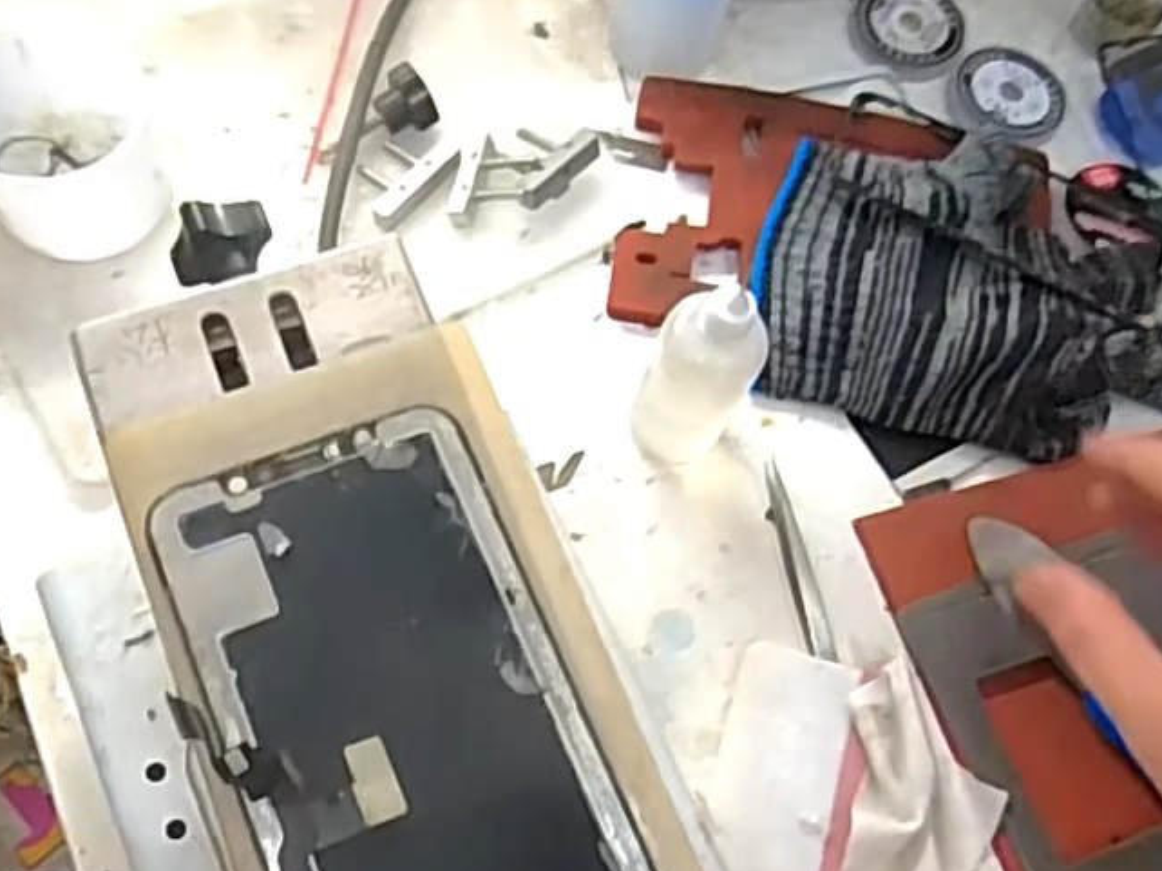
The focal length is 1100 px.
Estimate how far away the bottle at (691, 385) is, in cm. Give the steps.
Edges: (747, 289), (646, 459)
Physical size ≈ 6.6 cm
Size in pixels = √((747 − 646)² + (459 − 289)²) = 198 px
Depth = focal length × physical size / size in pixels = 1100 × 6.6 / 198 = 36.7 cm
